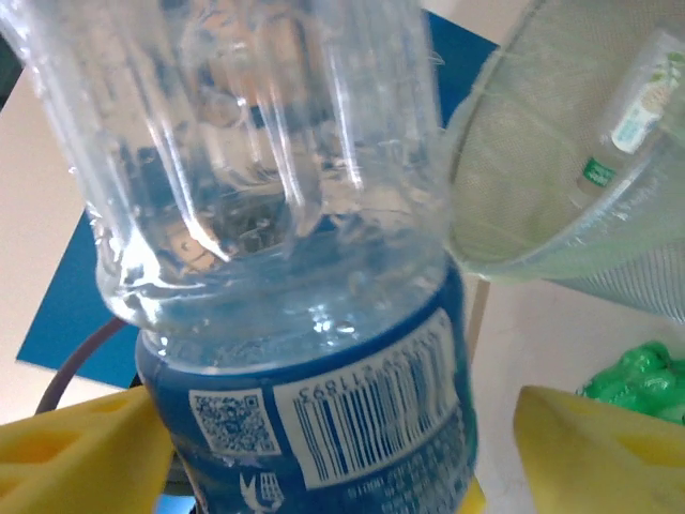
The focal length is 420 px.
<question>Which has the larger depth value, the surface at [131, 439] or the surface at [34, 129]?</question>
<answer>The surface at [34, 129], it's more distant.</answer>
<question>How far off is the surface at [18, 296] from the surface at [158, 390]?</question>
<answer>Estimated: 31.1 inches.</answer>
<question>Hey, which is nearer the camera, the surface at [19, 347] or the surface at [598, 108]?</question>
<answer>The nearer one is the surface at [598, 108].</answer>
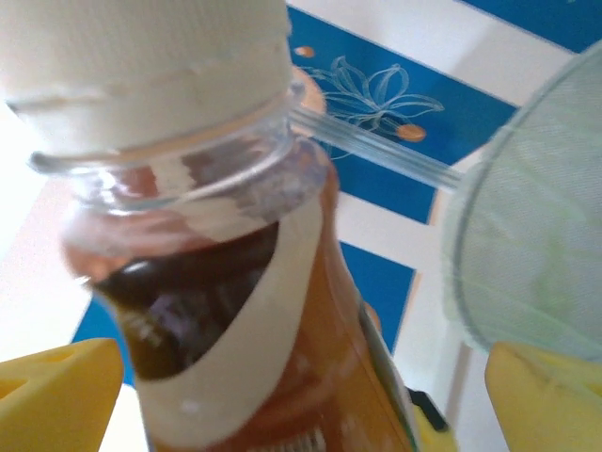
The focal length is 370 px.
<question>Which has the larger depth value, the surface at [410, 23] or the surface at [389, 293]?</question>
<answer>The surface at [389, 293], it's more distant.</answer>
<question>How far off is the surface at [435, 194] from the surface at [410, 23]?</question>
<answer>Estimated: 17.2 inches.</answer>
<question>Hey, which is nearer the camera, the surface at [440, 43] or the surface at [320, 46]?</question>
<answer>The nearer one is the surface at [440, 43].</answer>
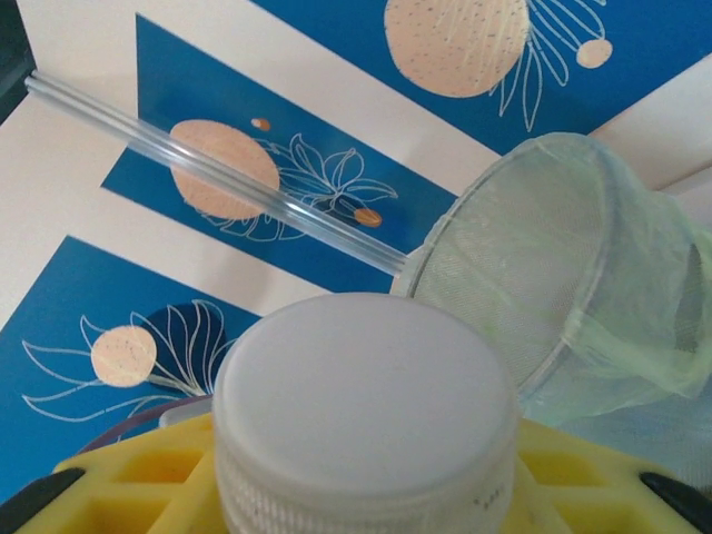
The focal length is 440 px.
<question>Which has the larger depth value, the surface at [620, 86] or the surface at [201, 437]?</question>
<answer>The surface at [620, 86], it's more distant.</answer>
<question>How far off is the surface at [201, 437] from the surface at [620, 86]?</question>
<answer>Estimated: 23.7 inches.</answer>
<question>Hey, which is nearer the camera, the surface at [187, 70] or the surface at [450, 334]?</question>
<answer>The nearer one is the surface at [450, 334].</answer>
